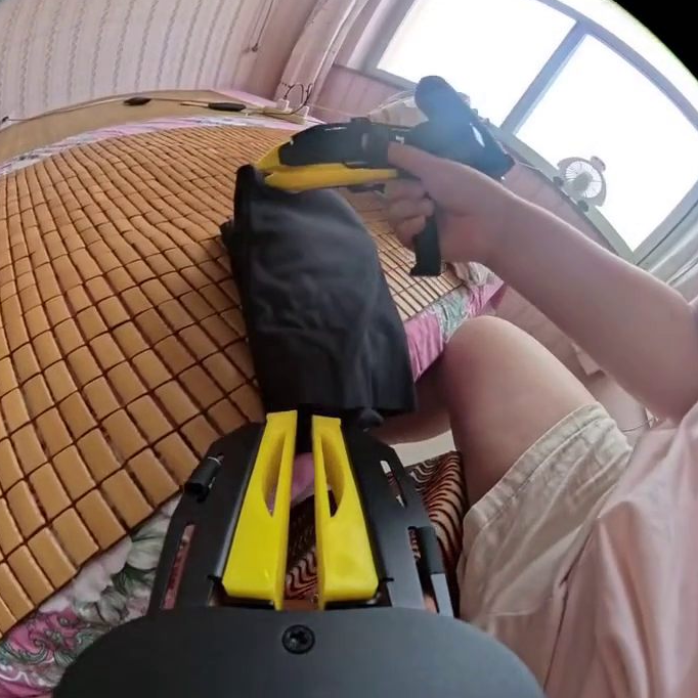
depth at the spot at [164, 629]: 29 mm
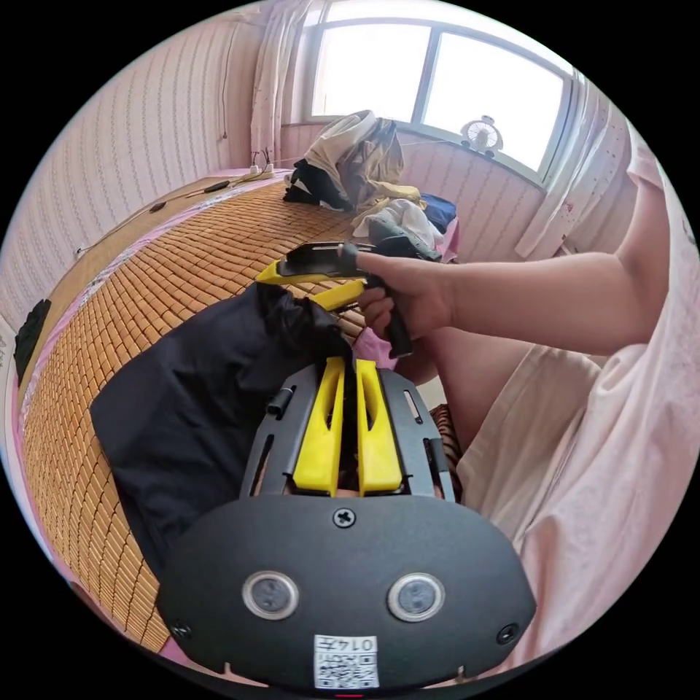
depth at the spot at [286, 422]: 77 mm
